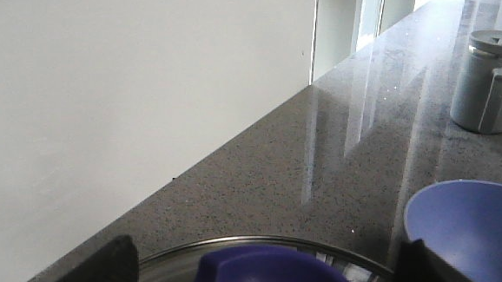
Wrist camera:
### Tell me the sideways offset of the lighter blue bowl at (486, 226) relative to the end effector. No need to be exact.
Something like 8 in right.

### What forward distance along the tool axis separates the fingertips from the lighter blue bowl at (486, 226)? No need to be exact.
Something like 10 in.

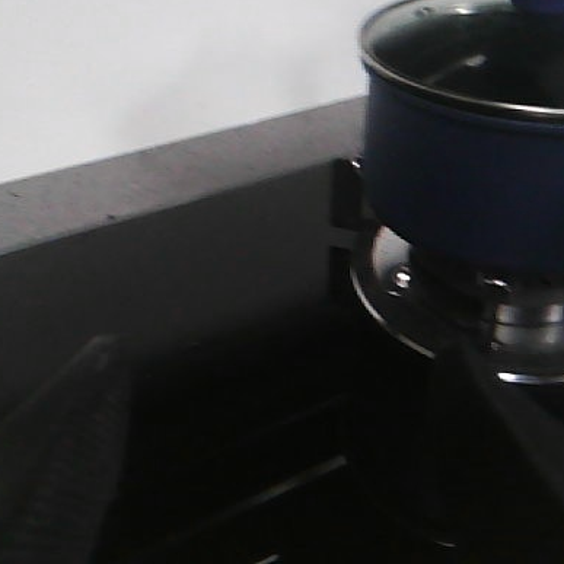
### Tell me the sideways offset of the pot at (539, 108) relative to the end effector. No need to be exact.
Something like 4 in right.

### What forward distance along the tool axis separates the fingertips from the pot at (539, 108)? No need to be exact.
Something like 7 in.

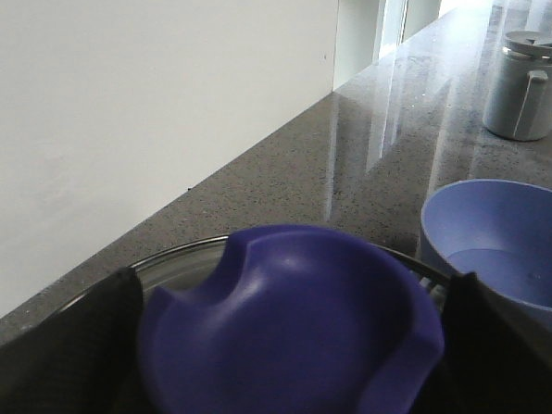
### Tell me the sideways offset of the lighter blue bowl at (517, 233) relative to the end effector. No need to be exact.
Something like 8 in right.

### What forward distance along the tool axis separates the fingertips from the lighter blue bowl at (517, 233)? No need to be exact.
Something like 10 in.

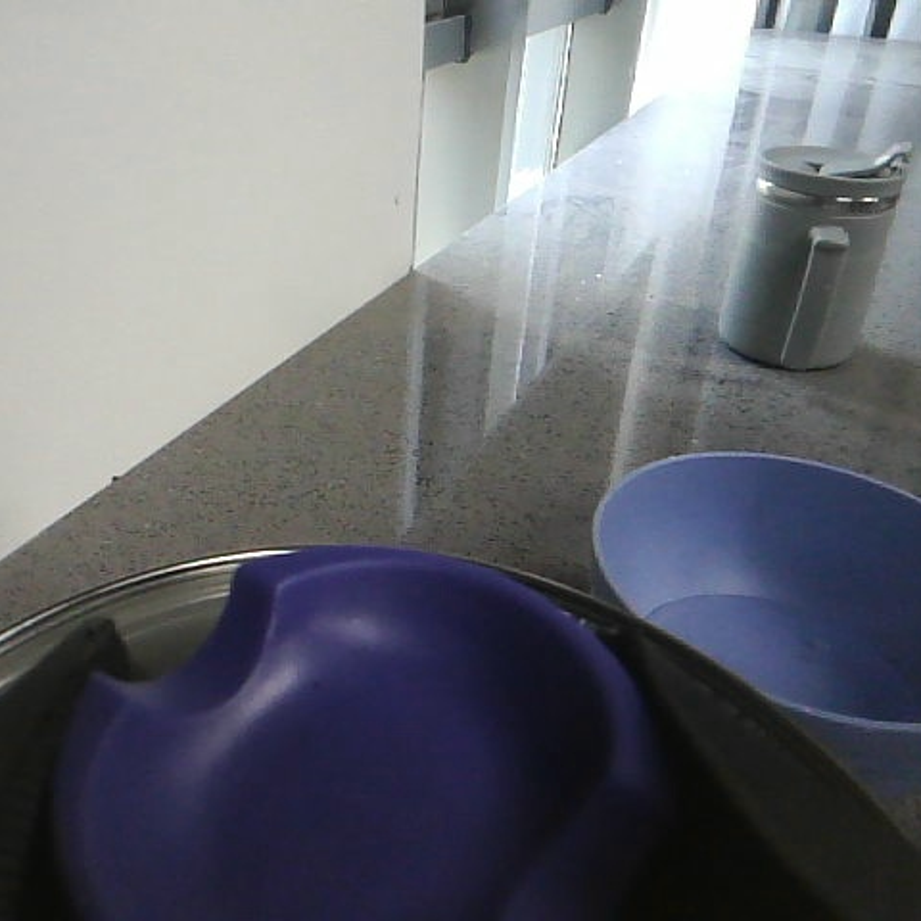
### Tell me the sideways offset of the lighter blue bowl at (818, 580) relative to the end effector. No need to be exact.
Something like 8 in right.

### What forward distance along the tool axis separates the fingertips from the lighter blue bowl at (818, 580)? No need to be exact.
Something like 10 in.

